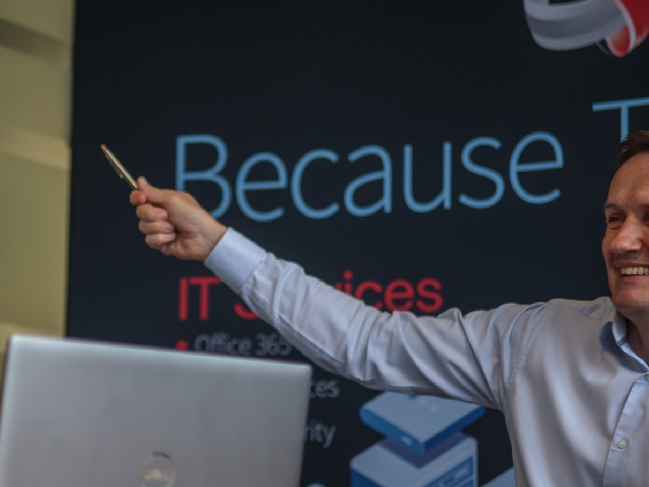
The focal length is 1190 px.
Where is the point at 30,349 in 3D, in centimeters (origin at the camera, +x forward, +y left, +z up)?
(117, 29, -11)

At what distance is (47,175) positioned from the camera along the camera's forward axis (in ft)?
13.5

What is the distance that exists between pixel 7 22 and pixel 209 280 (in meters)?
1.19

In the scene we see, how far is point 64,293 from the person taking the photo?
4.13m

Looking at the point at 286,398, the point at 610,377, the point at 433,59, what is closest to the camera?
the point at 286,398

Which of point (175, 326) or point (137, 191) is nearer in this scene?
point (137, 191)

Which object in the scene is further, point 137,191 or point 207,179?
point 207,179

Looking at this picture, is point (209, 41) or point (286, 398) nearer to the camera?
point (286, 398)

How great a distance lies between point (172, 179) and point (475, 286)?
3.44 feet

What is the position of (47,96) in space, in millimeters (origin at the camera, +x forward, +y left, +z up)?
(4114, 966, 514)

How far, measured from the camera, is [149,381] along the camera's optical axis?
1.25m

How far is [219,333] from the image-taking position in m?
3.64

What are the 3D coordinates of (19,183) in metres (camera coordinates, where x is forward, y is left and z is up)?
(4.02, 1.04, 0.21)

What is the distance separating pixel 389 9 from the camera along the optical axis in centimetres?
366

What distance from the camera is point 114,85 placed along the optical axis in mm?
3937

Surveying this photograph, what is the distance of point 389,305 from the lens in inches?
136

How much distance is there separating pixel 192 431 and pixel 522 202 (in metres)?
2.20

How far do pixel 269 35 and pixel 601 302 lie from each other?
1.58m

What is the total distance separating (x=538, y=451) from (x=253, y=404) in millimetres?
1330

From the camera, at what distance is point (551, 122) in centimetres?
336

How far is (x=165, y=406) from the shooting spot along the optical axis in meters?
1.26

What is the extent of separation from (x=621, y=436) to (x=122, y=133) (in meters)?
2.07

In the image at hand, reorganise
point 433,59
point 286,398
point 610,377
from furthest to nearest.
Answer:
point 433,59, point 610,377, point 286,398
